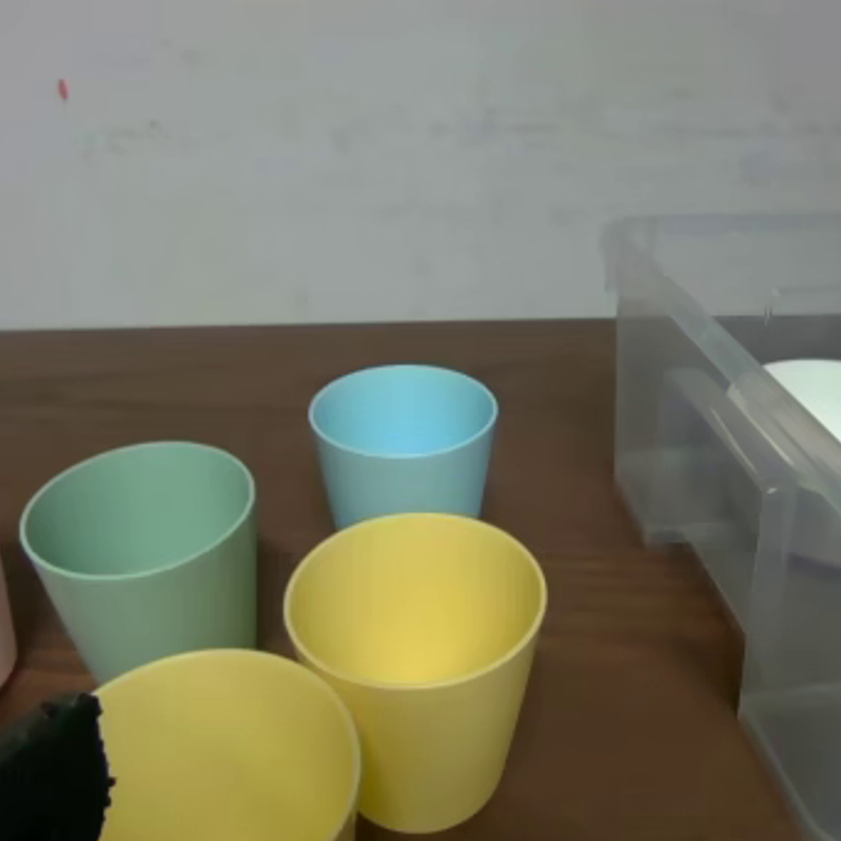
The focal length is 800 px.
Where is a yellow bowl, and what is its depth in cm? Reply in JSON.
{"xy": [420, 593], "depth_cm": 28.1}
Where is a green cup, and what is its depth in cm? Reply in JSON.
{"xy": [139, 533], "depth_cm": 31.2}
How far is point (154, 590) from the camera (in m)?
0.248
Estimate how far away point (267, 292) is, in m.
0.593
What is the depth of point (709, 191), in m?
0.568
